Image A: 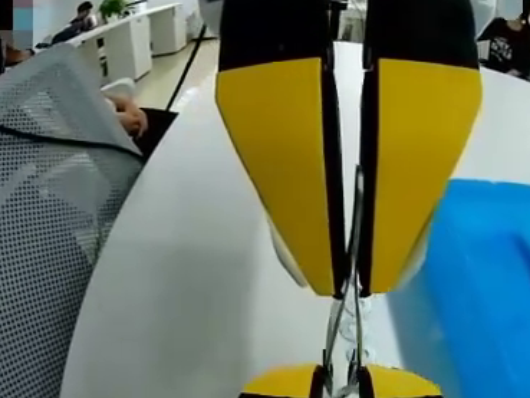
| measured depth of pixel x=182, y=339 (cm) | 15.4 |
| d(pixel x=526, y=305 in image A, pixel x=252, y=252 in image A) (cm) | 19.3 |
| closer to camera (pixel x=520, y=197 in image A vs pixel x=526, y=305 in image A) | pixel x=526, y=305 in image A |
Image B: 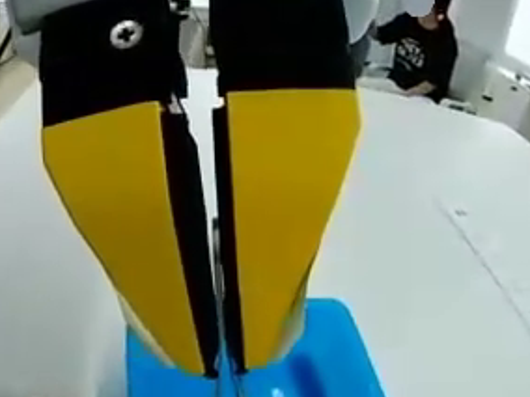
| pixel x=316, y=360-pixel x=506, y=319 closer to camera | pixel x=316, y=360 |
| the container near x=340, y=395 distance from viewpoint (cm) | 19.6 |
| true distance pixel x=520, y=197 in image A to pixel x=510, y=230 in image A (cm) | 3.4 |
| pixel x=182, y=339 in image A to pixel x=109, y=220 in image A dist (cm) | 14.5 |
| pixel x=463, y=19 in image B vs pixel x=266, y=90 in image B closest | pixel x=266, y=90 in image B |
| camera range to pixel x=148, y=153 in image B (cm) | 5.7 |
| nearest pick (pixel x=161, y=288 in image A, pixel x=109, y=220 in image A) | pixel x=161, y=288 in image A |
